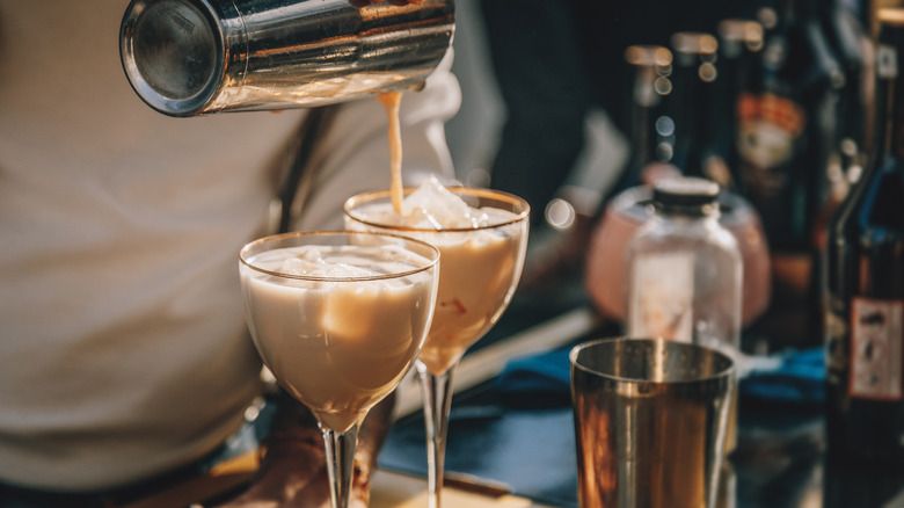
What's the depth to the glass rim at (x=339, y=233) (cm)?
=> In this image, the depth of the glass rim at (x=339, y=233) is roughly 76.9 centimeters.
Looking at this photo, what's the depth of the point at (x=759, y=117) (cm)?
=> The point at (x=759, y=117) sits 112.6 centimeters from the camera.
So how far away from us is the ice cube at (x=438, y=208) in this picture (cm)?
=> In this image, the depth of the ice cube at (x=438, y=208) is roughly 80.0 centimeters.
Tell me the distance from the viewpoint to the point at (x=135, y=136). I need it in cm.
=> The distance between the camera and the point at (x=135, y=136) comes out to 91.6 centimeters.
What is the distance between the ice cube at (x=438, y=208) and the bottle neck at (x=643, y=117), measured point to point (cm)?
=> A string stretched from the ice cube at (x=438, y=208) to the bottle neck at (x=643, y=117) would measure 39.6 centimeters.
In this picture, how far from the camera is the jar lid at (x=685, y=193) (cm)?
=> The jar lid at (x=685, y=193) is at a depth of 94.9 centimeters.
